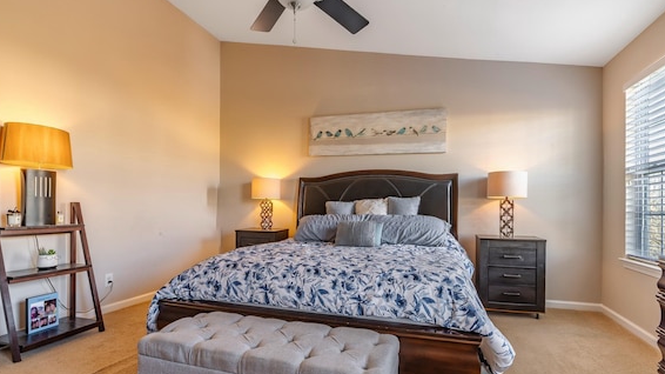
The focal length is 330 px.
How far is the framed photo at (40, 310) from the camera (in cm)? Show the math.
Opposite edges: (41, 294), (41, 331)
Real size ≈ 28.9 cm
Size in the image = 331 - 294 = 37 px
Depth = focal length * real size / size in the image = 330 * 28.9 / 37 = 257.8 cm
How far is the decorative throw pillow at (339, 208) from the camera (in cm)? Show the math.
Opposite edges: (325, 207), (354, 208)
Real size ≈ 33.5 cm
Size in the image = sqrt((354 - 325)^2 + (208 - 207)^2) = 29 px
Depth = focal length * real size / size in the image = 330 * 33.5 / 29 = 381.2 cm
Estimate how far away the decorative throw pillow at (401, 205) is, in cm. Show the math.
Opposite edges: (387, 206), (419, 205)
Real size ≈ 35.8 cm
Size in the image = sqrt((419 - 387)^2 + (206 - 205)^2) = 32 px
Depth = focal length * real size / size in the image = 330 * 35.8 / 32 = 369.2 cm
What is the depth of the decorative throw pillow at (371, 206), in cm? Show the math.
Opposite edges: (354, 206), (387, 206)
Real size ≈ 37.4 cm
Size in the image = 387 - 354 = 33 px
Depth = focal length * real size / size in the image = 330 * 37.4 / 33 = 374.0 cm
